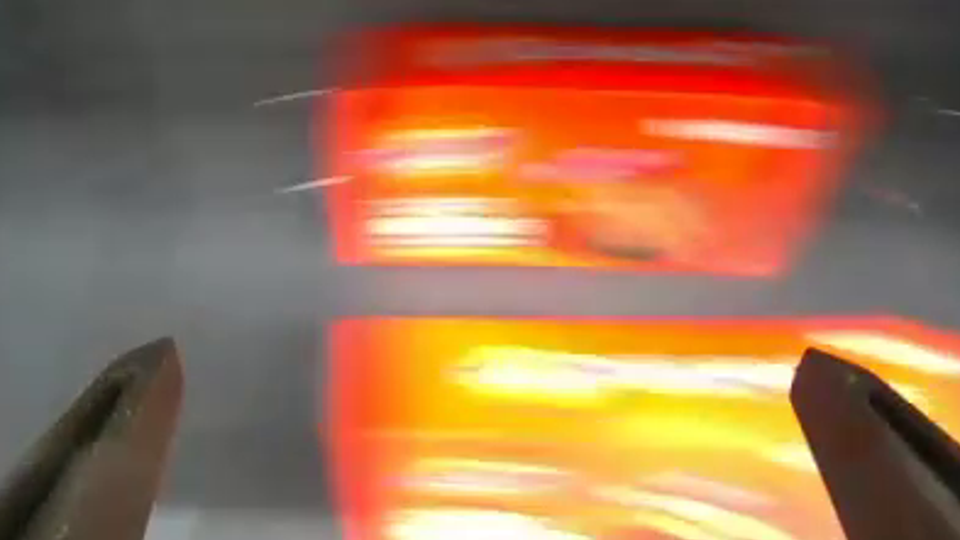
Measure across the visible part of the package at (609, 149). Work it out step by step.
Real span ≈ 24.5 cm
Edges: (323, 140), (845, 157)
Span in the image = sqrt((845 - 323)^2 + (157 - 140)^2) = 522 px
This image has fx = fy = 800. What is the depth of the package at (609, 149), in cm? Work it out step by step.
Depth = focal length * real span / span in the image = 800 * 24.5 / 522 = 37.5 cm
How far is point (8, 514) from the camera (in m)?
0.083
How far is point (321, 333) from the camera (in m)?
0.355
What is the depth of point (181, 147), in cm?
36.5
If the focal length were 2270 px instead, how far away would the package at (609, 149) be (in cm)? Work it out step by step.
Depth = focal length * real span / span in the image = 2270 * 24.5 / 522 = 106.5 cm
